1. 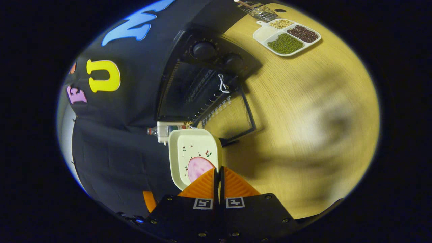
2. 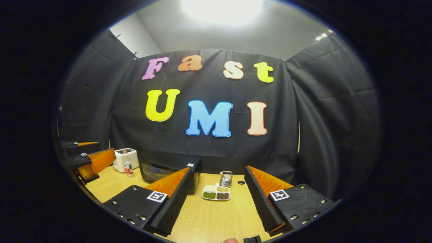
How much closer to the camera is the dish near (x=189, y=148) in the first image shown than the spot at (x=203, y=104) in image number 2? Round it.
22 in
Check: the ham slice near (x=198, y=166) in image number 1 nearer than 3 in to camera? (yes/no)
no
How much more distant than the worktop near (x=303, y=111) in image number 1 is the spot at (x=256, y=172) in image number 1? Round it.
about 3 in
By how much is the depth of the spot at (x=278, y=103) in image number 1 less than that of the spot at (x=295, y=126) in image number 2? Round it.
22 in
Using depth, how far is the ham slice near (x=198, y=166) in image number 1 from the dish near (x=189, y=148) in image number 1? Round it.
about 2 in
